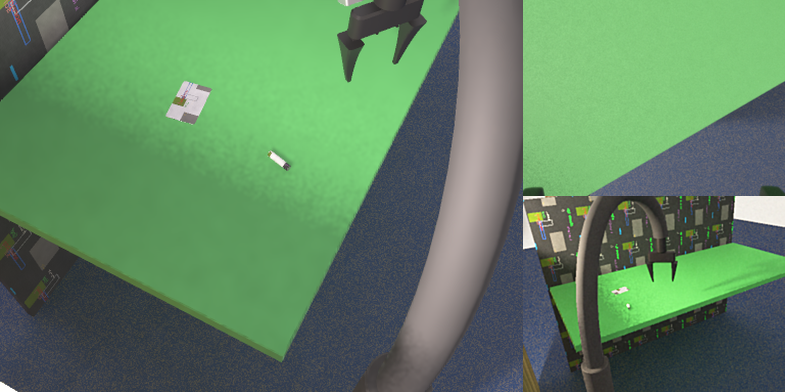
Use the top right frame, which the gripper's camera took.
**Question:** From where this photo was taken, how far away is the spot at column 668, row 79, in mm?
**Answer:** ~216 millimeters

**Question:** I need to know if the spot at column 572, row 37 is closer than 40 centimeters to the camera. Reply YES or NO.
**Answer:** YES

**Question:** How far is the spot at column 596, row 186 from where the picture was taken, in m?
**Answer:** ~0.263 meters

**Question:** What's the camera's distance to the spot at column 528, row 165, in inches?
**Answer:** ~9.9 inches

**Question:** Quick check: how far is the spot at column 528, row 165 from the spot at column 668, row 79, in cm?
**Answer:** ~15.3 centimeters

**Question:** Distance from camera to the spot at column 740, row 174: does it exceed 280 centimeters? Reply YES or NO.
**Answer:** NO

